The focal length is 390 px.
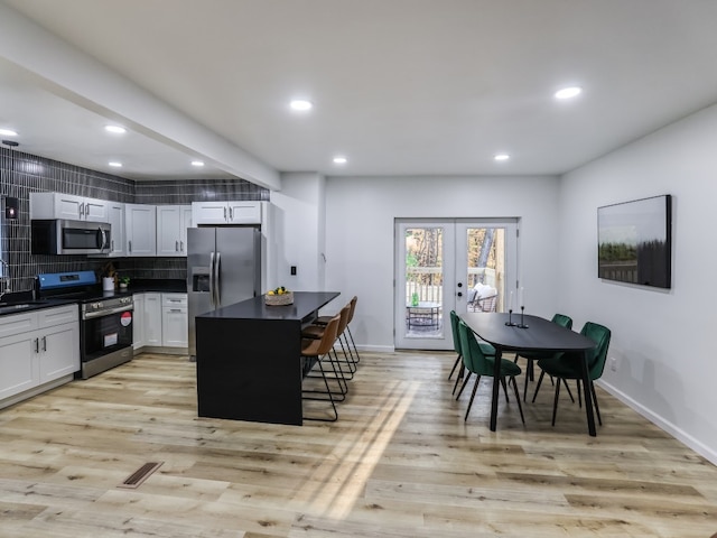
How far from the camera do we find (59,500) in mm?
2279

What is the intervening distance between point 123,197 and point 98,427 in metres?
3.67

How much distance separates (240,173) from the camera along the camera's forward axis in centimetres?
415

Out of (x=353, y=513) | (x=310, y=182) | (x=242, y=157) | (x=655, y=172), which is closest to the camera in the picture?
(x=353, y=513)

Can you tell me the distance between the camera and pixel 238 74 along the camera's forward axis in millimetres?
2299

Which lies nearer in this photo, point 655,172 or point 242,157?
point 655,172

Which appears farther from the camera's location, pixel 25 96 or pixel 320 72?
pixel 25 96

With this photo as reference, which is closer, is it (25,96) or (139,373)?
(25,96)

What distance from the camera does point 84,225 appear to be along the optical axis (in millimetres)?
4586

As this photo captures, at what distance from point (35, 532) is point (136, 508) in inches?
18.0

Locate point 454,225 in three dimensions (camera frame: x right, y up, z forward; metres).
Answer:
(1.36, 0.61, 5.52)

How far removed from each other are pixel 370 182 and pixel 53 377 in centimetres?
432

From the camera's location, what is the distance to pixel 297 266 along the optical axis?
209 inches

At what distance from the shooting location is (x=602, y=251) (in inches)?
162

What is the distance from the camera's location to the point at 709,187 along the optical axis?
2777 mm

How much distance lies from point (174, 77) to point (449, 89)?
171 centimetres

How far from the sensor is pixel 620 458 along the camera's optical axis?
275 centimetres

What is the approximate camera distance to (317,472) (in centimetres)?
258

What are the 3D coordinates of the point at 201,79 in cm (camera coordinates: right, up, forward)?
(-96, 115, 236)

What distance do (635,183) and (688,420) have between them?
2068mm

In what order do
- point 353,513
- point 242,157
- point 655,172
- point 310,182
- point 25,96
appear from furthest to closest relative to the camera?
point 310,182, point 242,157, point 655,172, point 25,96, point 353,513

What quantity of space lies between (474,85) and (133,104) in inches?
84.7

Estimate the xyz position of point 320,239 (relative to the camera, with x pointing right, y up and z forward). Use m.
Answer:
(-0.52, 0.41, 5.35)
